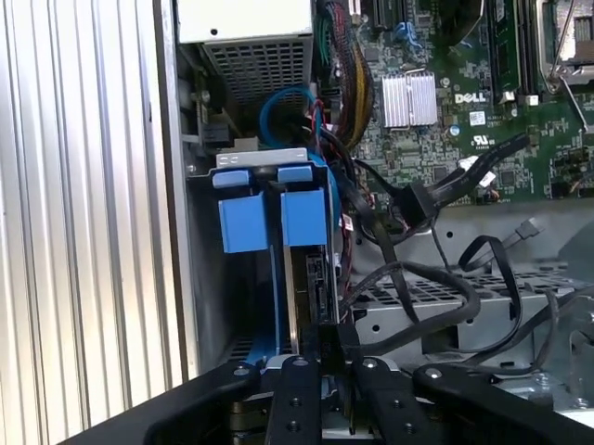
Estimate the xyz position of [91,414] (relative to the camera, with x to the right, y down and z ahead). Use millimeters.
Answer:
(-192, 175, 337)

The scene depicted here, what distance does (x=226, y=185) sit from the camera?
174 mm

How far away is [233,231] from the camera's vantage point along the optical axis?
7.00 inches

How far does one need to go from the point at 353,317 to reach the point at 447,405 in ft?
0.462

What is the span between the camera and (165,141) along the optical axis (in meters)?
0.167

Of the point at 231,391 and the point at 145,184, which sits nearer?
the point at 231,391

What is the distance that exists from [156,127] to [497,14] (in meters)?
0.306

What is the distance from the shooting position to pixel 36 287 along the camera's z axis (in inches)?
13.12

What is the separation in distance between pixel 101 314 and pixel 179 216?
0.745ft

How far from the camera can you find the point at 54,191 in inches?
13.04

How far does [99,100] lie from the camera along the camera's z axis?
332 millimetres

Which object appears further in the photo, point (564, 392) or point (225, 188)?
point (564, 392)

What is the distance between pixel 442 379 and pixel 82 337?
340 mm

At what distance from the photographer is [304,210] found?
0.178m

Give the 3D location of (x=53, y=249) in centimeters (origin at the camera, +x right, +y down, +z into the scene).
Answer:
(-22.4, 2.1, 33.2)

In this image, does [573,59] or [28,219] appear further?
[28,219]

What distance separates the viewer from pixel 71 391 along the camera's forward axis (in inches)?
13.24

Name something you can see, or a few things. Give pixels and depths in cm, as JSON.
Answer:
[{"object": "disk", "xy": [306, 279], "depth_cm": 18.4}]
